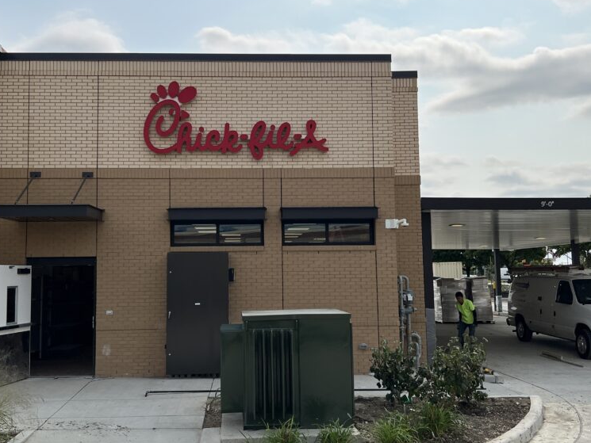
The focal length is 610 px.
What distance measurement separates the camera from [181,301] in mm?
11850

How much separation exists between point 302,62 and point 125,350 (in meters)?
7.04

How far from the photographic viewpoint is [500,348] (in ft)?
57.2

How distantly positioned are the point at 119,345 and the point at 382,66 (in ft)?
26.3

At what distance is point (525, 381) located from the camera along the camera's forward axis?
481 inches

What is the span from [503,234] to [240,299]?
15543 mm

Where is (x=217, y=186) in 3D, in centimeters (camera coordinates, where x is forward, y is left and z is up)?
(1248, 161, 72)

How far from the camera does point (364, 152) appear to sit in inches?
509

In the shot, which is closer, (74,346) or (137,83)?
(137,83)

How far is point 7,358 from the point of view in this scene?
1112cm

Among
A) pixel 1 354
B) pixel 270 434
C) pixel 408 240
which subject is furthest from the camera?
pixel 408 240

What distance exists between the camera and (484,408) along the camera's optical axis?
30.6 feet

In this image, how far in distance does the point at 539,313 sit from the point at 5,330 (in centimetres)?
1437

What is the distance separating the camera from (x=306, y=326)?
7.87 metres

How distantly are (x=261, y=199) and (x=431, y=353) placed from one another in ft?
15.8

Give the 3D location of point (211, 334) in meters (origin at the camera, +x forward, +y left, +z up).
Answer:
(11.84, 1.65, -2.22)

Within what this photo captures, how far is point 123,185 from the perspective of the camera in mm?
12260

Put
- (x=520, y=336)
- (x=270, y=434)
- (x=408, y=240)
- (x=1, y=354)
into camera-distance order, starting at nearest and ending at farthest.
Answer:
(x=270, y=434) < (x=1, y=354) < (x=408, y=240) < (x=520, y=336)

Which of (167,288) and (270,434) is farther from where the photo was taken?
(167,288)

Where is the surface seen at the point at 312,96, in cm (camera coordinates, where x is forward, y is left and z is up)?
(1292, -37, 267)

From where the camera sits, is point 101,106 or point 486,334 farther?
point 486,334

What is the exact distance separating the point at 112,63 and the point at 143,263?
4.23 metres

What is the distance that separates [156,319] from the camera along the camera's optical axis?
12.1 metres
